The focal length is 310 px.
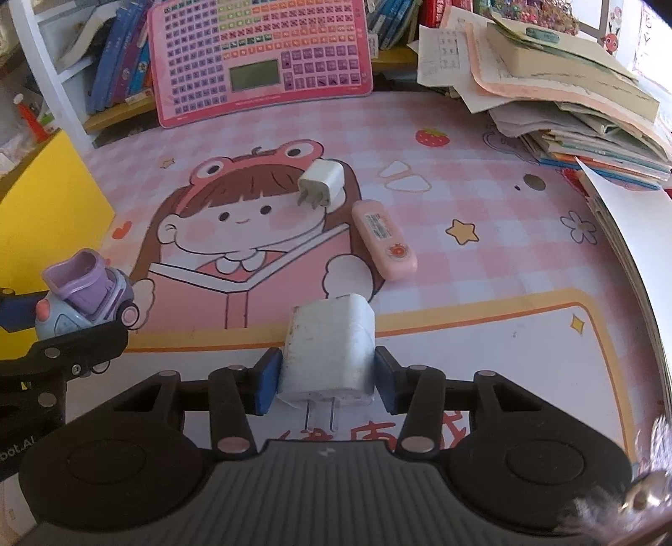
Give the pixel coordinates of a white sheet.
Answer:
(630, 235)

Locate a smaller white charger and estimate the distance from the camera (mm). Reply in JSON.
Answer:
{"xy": [321, 183], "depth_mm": 228}

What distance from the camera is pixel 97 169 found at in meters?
0.369

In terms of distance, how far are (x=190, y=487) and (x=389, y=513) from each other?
1.33 inches

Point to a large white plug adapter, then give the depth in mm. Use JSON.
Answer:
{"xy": [328, 349], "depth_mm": 128}

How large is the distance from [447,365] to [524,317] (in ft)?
0.216

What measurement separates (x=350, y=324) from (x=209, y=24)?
1.479ft

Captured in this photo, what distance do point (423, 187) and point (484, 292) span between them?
4.34 inches

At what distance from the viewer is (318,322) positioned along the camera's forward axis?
140 millimetres

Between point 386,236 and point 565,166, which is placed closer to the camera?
point 386,236

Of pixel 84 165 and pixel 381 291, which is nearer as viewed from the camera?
pixel 381 291

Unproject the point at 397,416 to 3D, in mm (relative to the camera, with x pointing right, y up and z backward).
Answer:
(39, -73, -153)

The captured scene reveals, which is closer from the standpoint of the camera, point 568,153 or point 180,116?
point 568,153

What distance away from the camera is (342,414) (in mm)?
156

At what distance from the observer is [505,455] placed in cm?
4.8

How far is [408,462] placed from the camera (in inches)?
2.05

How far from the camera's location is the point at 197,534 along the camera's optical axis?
1.26 inches

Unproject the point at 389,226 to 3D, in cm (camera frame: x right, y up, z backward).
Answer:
(4.3, 3.5, -20.4)

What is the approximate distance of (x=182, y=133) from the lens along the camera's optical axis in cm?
37.3

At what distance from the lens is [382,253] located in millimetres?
190
